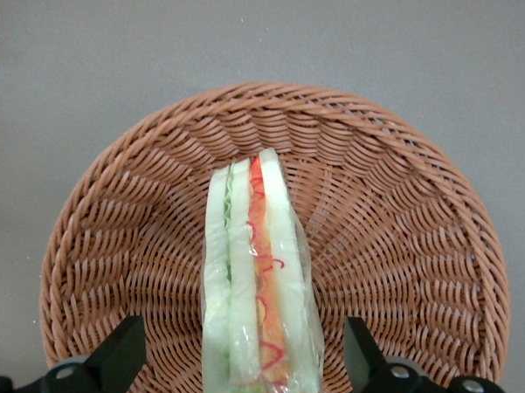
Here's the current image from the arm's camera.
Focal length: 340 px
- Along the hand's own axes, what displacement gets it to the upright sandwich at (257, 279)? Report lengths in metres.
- right by 0.005 m / up by 0.021 m / forward by 0.002 m
